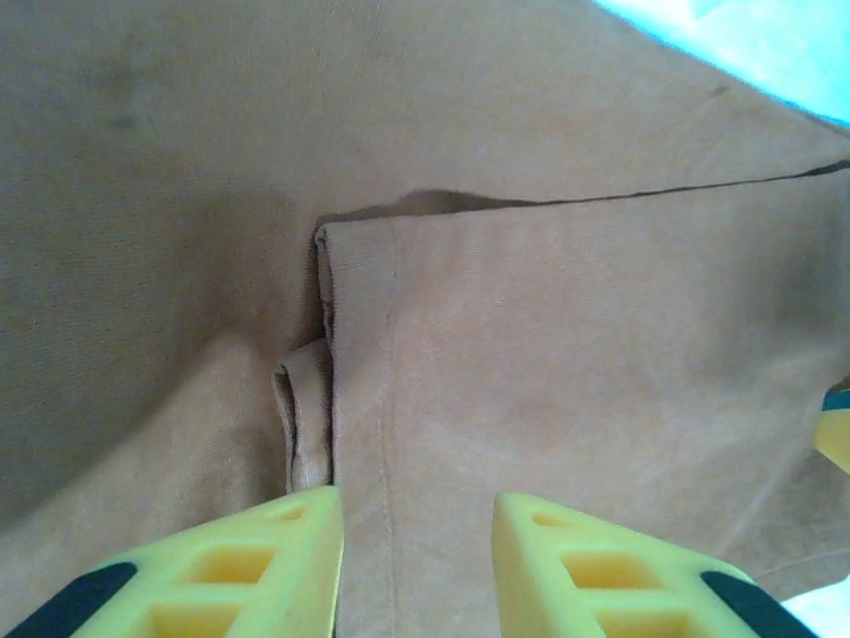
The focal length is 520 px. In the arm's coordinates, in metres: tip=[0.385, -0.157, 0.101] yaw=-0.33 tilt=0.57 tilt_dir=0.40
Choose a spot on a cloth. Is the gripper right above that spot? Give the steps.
Cloth: pixel (624, 359)
Where the gripper would land: (317, 417)
Offset right in the image: about 0.133 m
Offset up in the image: about 0.009 m
Image right, in the arm's axes = (cos(yaw), sin(yaw)) = (cos(-0.33), sin(-0.33)) = (0.946, -0.324)
Image up, in the arm's axes = (-sin(yaw), cos(yaw)) = (0.324, 0.946)
Move = offset right * image right + offset up * image up = 0.133 * (0.946, -0.324) + 0.009 * (0.324, 0.946) = (0.129, -0.035) m
Target = tip + move = (0.385, -0.157) + (0.129, -0.035) = (0.514, -0.192) m
Length of the move = sqrt(0.129^2 + (-0.035)^2) = 0.134 m
Lined up (within 0.02 m)? 0.134 >= 0.02, so no
